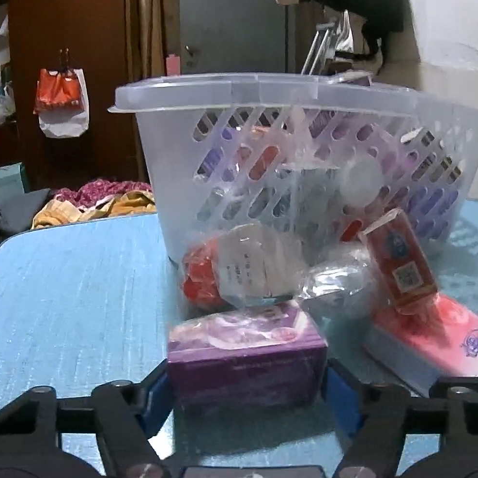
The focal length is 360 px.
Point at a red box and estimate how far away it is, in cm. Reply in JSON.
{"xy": [403, 265], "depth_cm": 15.9}
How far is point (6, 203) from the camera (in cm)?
111.5
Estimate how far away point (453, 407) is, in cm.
8.4
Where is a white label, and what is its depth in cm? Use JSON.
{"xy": [235, 270], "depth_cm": 17.5}
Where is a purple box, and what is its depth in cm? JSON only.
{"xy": [244, 357], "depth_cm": 13.2}
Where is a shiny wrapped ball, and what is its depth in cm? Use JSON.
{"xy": [340, 285], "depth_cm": 17.1}
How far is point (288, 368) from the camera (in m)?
0.137
